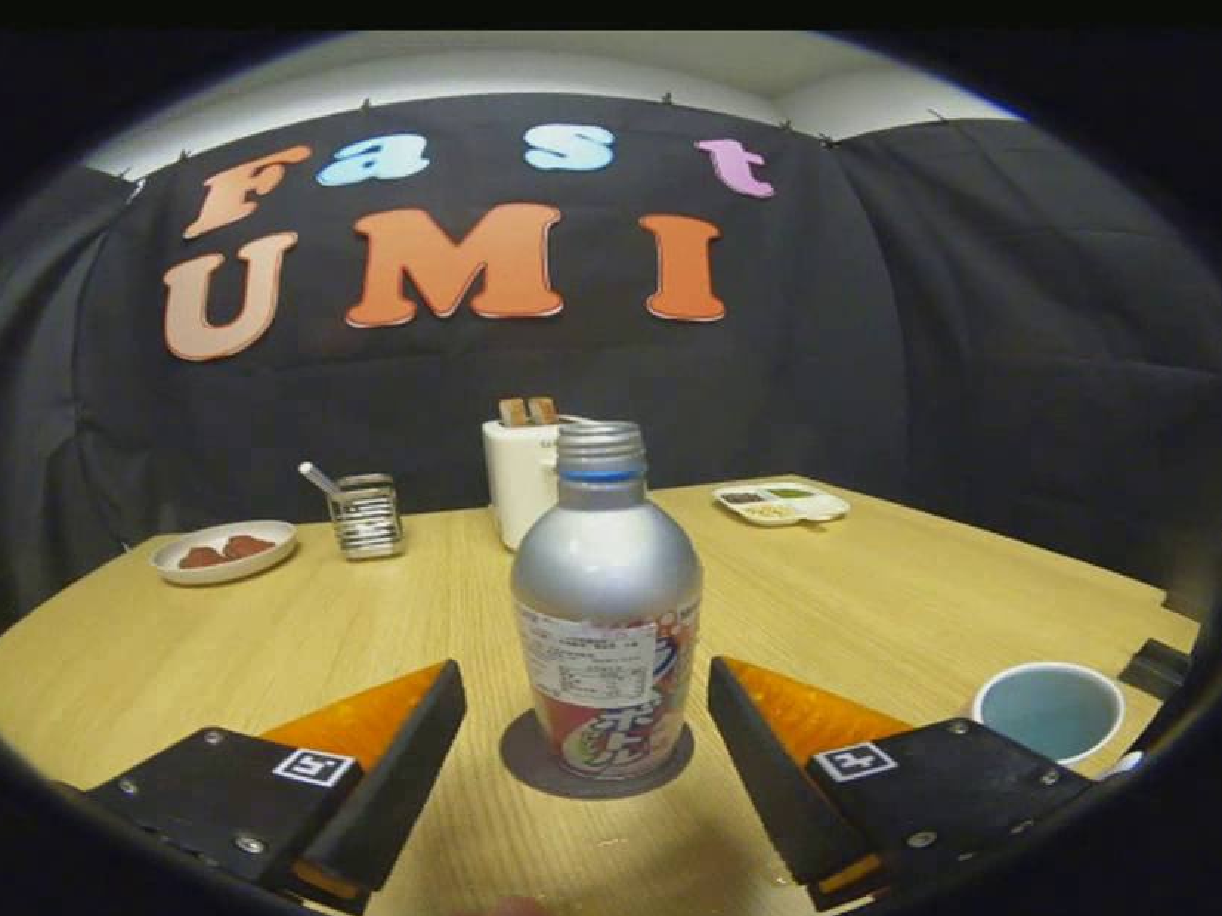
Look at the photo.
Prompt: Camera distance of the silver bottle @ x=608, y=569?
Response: 14.6 cm

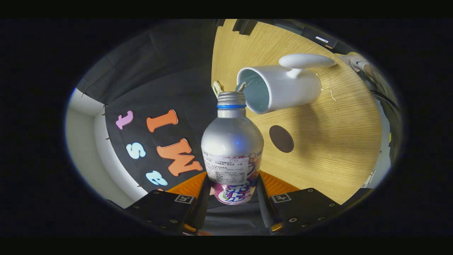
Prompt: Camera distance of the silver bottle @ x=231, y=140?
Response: 9.0 cm

